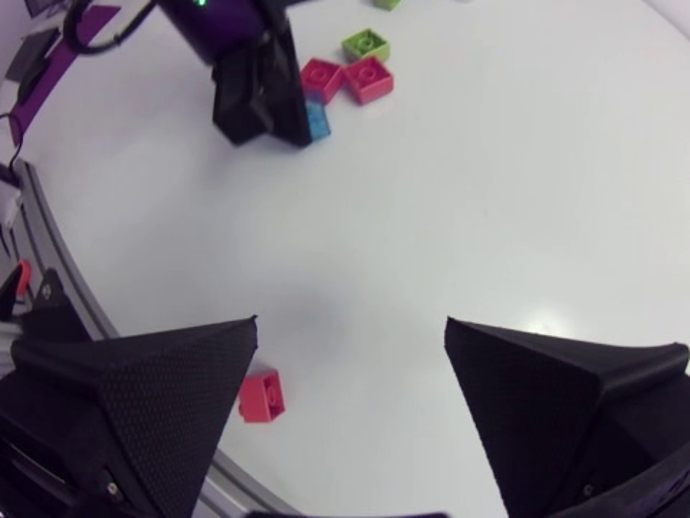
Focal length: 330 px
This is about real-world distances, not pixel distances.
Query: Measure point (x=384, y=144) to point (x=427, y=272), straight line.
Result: 106 mm
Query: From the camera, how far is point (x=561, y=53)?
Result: 243 mm
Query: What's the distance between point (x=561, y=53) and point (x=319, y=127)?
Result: 279 mm
